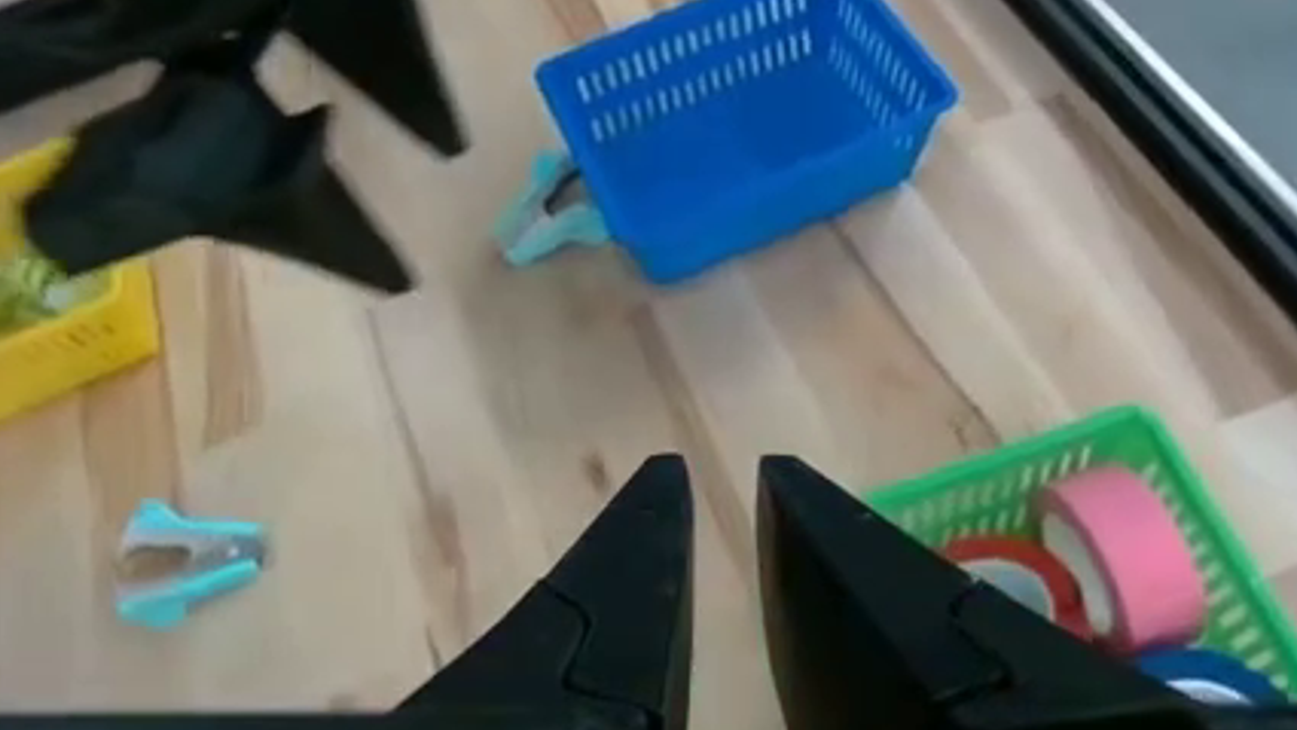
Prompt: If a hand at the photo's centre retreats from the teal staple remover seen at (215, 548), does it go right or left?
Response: right

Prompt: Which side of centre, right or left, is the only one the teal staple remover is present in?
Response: left

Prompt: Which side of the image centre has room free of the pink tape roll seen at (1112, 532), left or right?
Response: left

